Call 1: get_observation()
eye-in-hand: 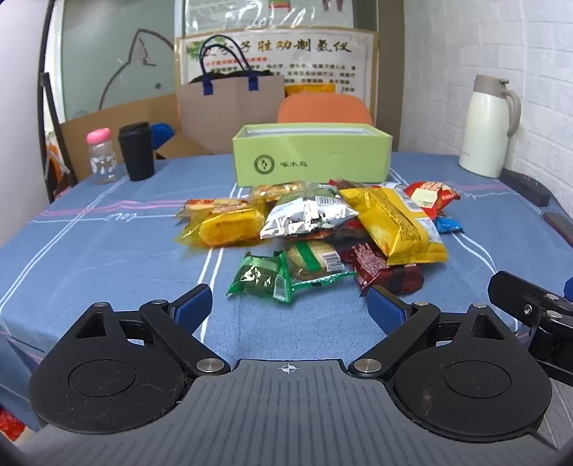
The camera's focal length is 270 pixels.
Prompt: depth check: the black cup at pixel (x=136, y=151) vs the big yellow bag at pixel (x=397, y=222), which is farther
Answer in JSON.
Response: {"estimate": "black cup"}

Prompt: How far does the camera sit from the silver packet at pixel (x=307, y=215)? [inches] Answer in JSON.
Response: {"estimate_in": 10.5}

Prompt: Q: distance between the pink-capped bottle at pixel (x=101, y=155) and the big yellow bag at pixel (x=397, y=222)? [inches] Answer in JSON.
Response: {"estimate_in": 25.1}

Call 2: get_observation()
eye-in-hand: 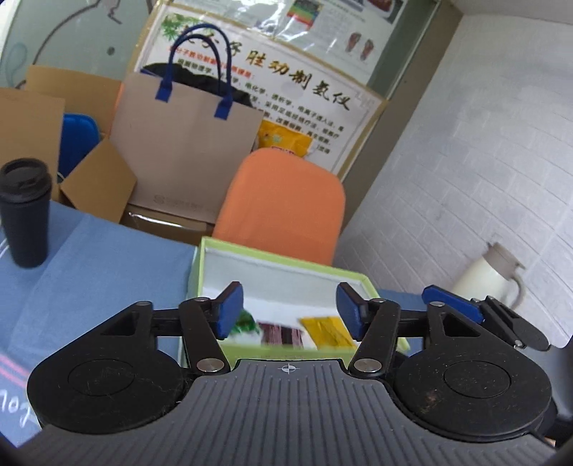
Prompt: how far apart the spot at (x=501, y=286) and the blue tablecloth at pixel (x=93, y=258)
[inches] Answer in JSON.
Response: {"estimate_in": 30.9}

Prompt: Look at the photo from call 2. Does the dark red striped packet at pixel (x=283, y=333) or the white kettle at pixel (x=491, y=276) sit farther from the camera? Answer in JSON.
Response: {"estimate": "white kettle"}

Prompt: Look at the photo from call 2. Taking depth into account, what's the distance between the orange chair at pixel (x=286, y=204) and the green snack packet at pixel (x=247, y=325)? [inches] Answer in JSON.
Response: {"estimate_in": 17.3}

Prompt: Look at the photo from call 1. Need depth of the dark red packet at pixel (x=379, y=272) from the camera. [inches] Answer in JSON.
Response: {"estimate_in": 8.7}

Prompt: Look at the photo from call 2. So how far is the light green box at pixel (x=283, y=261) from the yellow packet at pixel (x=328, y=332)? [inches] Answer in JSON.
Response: {"estimate_in": 5.6}

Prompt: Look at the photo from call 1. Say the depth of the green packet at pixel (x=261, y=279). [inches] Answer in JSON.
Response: {"estimate_in": 8.9}

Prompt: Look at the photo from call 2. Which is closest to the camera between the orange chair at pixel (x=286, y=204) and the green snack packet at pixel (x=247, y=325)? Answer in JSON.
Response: {"estimate": "green snack packet"}

